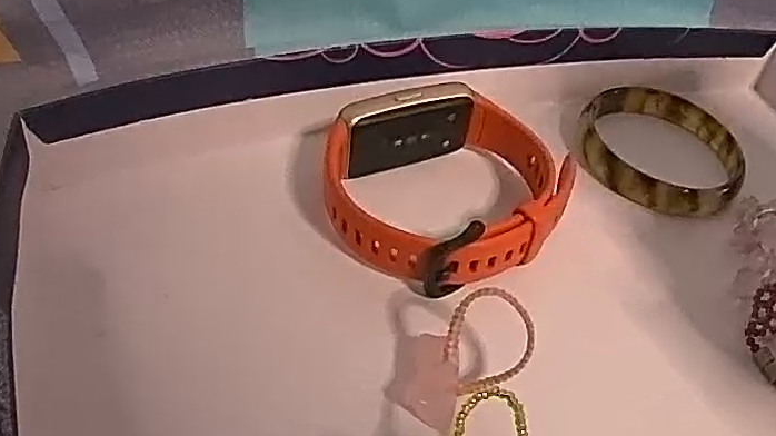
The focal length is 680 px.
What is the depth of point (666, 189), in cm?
20.9
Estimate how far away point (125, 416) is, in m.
0.140
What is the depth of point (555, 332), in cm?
17.8
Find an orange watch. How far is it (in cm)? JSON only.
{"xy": [391, 131], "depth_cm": 19.2}
